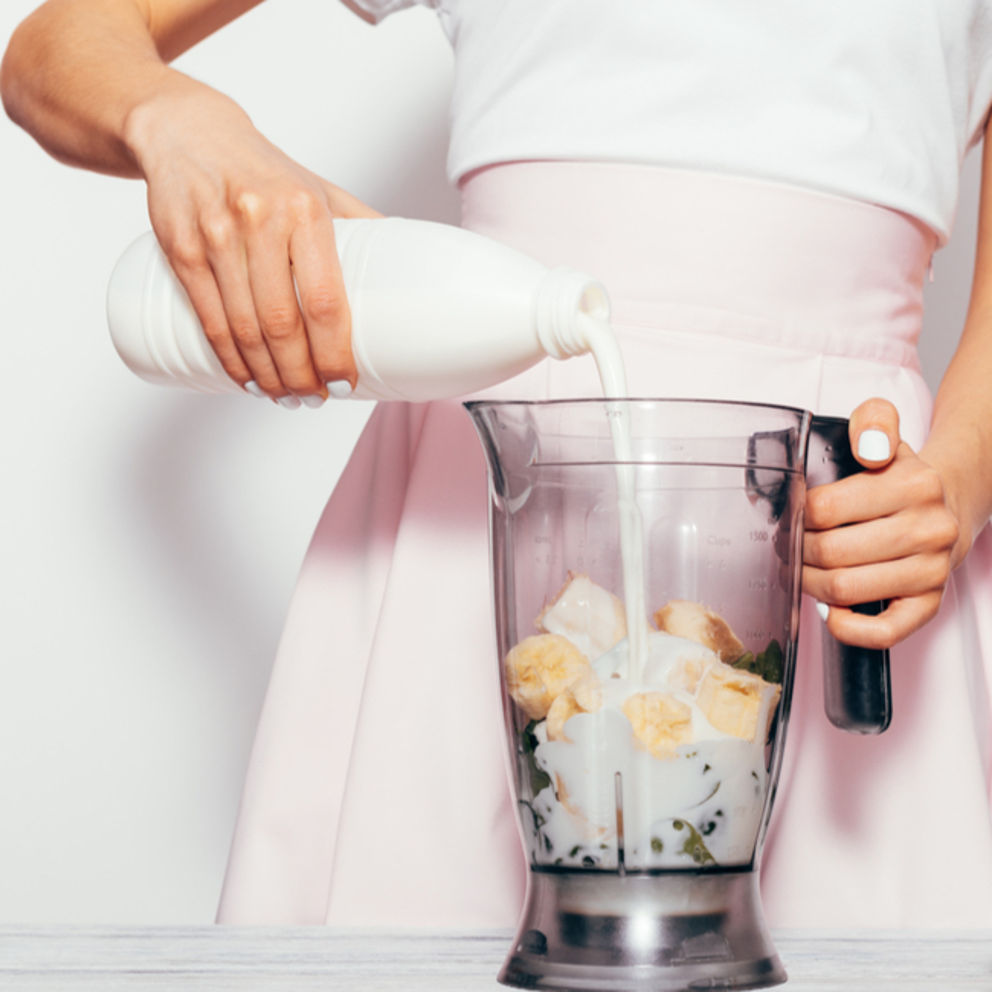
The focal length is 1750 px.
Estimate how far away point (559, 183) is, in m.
1.032
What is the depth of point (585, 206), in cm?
102.5
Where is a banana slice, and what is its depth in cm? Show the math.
Pixel: (699, 628)
Opposite edges: (661, 608), (742, 650)
Size in pixels = sqrt((742 - 661)**2 + (650 - 608)**2) = 91 px
Actual size ~ 3.8 cm
Distance = focal length * actual size / size in pixels = 1750 * 3.8 / 91 = 73.1 cm
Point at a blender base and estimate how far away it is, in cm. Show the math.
Pixel: (643, 933)
Opposite edges: (518, 933), (768, 933)
Size in pixels = 768 - 518 = 250 px
Actual size ~ 10.1 cm
Distance = focal length * actual size / size in pixels = 1750 * 10.1 / 250 = 70.7 cm
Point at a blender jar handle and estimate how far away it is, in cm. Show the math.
Pixel: (849, 661)
Opposite edges: (824, 417), (864, 731)
Size in pixels = sqrt((864 - 824)**2 + (731 - 417)**2) = 317 px
Actual size ~ 14.3 cm
Distance = focal length * actual size / size in pixels = 1750 * 14.3 / 317 = 78.9 cm
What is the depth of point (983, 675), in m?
1.028
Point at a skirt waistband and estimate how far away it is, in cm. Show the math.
Pixel: (718, 254)
Opposite edges: (461, 194), (919, 299)
Size in pixels = sqrt((919 - 461)**2 + (299 - 194)**2) = 470 px
Actual size ~ 27.4 cm
Distance = focal length * actual size / size in pixels = 1750 * 27.4 / 470 = 102.0 cm
